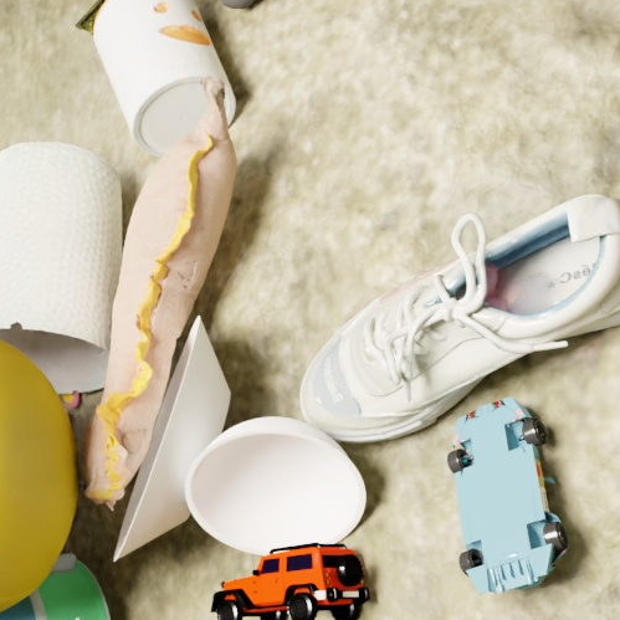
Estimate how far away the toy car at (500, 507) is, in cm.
62.5
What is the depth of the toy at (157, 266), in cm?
77.2
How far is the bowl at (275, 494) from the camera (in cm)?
71.1
